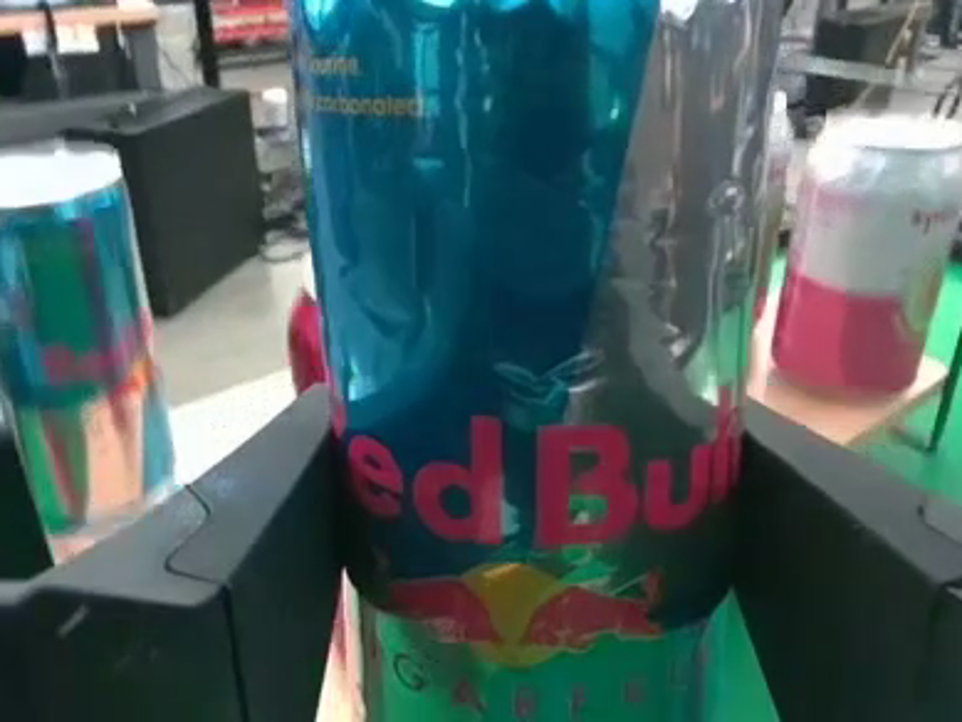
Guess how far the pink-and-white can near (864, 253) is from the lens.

333 millimeters

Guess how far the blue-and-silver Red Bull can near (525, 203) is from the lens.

68 millimeters

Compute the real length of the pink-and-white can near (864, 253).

130 millimeters

